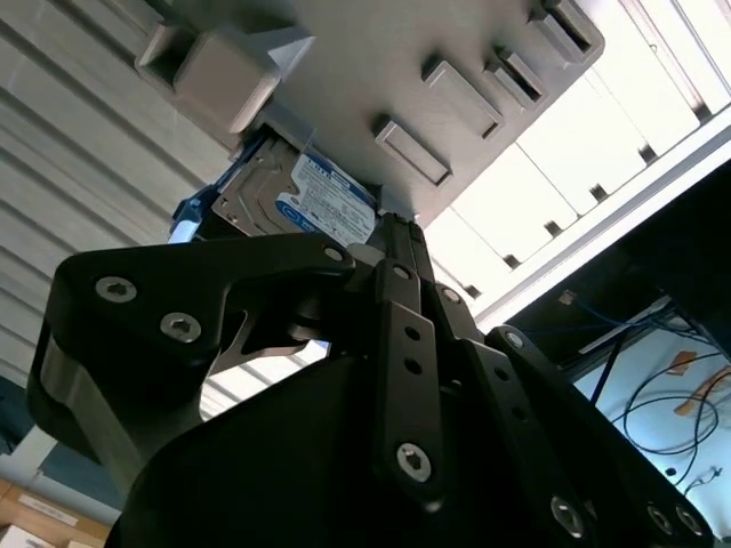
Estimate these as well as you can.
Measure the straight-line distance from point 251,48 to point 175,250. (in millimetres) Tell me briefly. Around 100 mm, point to point.
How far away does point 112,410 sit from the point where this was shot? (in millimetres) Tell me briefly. About 71 mm from the camera.
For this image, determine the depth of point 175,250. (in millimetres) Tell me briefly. Around 93 mm.
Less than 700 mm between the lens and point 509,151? yes
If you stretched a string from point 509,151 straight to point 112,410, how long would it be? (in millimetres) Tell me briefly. About 300 mm apart.
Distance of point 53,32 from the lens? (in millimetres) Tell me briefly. Around 281 mm.
